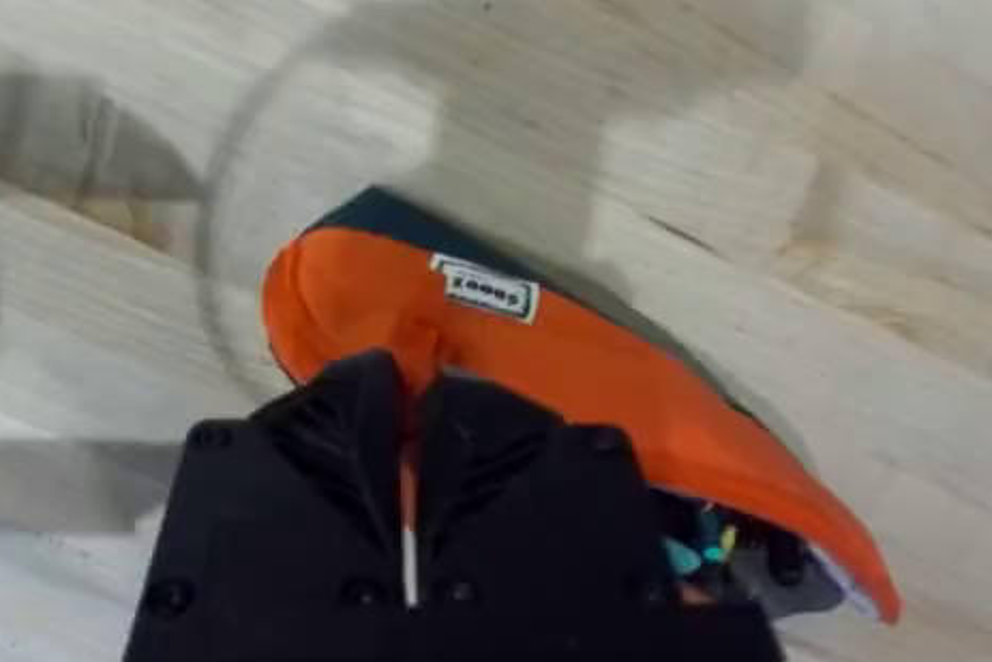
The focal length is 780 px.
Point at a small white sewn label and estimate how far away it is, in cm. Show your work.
Location: (504, 294)
Endpoints: (444, 276), (536, 305)
Size in pixels = sqrt((536 - 444)^2 + (305 - 276)^2) = 96 px
Real size: about 3.2 cm
Depth = focal length * real size / size in pixels = 780 * 3.2 / 96 = 26.0 cm
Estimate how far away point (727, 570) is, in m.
0.287
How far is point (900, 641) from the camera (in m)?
0.335
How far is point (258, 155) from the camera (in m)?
0.289
